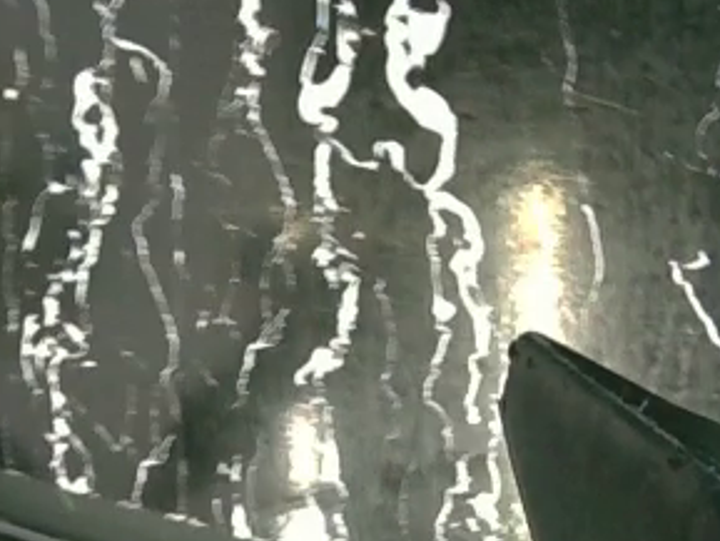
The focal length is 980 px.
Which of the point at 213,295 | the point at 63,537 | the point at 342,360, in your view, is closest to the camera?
the point at 342,360

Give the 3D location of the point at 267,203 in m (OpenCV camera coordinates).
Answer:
(-0.038, -0.027, 0.389)

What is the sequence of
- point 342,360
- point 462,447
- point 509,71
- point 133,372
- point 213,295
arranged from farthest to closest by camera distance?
point 133,372, point 213,295, point 342,360, point 462,447, point 509,71

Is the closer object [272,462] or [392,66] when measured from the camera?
[392,66]

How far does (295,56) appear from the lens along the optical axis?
0.376 m

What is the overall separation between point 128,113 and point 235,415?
0.465 ft

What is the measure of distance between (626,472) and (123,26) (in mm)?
368

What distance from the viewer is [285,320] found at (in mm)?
390

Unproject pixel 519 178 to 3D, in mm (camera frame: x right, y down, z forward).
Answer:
(52, -31, 333)

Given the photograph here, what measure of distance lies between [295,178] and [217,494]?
0.141 metres

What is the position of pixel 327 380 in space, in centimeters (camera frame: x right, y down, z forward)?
(-1.4, 4.2, 38.2)

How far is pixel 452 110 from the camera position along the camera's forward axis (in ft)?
1.127

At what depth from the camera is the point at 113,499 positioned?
45.4 centimetres

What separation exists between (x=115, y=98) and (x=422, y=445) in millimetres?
205

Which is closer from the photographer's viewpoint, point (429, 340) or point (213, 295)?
point (429, 340)

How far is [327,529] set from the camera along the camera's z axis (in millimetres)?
388

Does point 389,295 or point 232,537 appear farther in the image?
point 232,537

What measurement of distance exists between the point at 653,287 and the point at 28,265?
0.300m

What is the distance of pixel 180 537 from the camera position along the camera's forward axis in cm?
43.5

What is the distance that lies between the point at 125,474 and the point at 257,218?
145 mm

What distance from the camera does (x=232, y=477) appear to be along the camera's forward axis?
0.412m

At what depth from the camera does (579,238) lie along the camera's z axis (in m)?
0.324

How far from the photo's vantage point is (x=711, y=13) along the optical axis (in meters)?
0.297
